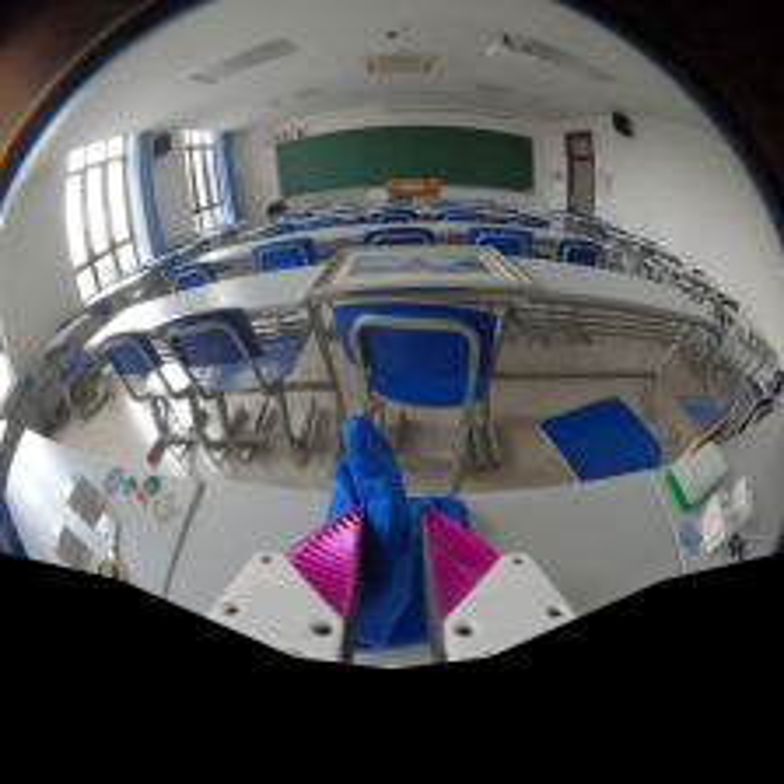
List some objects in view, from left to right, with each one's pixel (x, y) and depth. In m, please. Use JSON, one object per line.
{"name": "colorful sticker", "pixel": [166, 505], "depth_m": 0.306}
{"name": "blue chair", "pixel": [197, 274], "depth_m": 1.494}
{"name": "blue chair", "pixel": [218, 351], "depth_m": 0.861}
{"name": "blue curtain", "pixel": [225, 169], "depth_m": 4.309}
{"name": "blue chair", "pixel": [295, 253], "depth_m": 1.581}
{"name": "green chalkboard", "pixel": [327, 162], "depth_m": 4.795}
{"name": "blue chair", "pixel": [390, 236], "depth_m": 1.439}
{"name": "blue chair", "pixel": [404, 351], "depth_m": 0.741}
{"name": "wooden podium", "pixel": [421, 187], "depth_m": 4.263}
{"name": "blue chair", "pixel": [509, 243], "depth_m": 1.471}
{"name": "blue chair", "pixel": [572, 250], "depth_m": 1.426}

